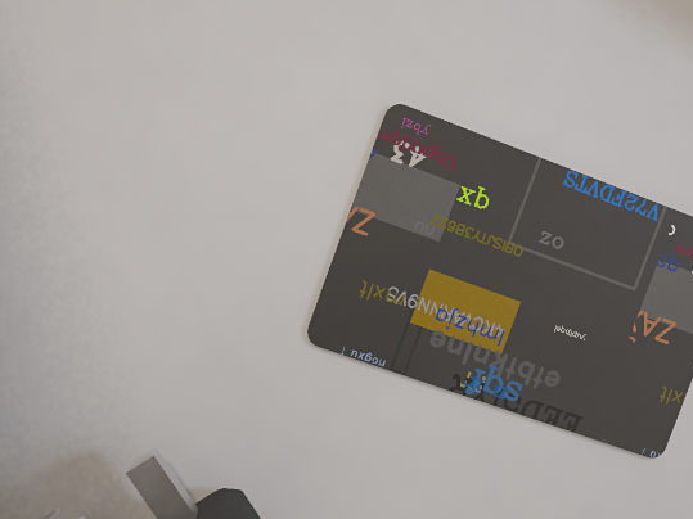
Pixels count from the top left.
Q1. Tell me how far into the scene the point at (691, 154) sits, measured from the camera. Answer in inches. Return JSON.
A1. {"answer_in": 6.0}

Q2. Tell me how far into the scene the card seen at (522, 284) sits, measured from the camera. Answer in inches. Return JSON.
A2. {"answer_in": 5.8}

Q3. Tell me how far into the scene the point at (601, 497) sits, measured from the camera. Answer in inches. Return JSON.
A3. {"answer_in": 6.2}

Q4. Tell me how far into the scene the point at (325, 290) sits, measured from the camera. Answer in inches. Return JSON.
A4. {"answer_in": 5.6}

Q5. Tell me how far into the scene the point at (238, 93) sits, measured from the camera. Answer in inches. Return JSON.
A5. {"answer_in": 5.4}

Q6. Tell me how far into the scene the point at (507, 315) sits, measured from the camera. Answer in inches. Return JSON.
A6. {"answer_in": 5.9}

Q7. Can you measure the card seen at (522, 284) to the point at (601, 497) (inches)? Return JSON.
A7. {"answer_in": 2.1}

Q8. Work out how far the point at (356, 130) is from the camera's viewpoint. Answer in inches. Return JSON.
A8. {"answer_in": 5.6}

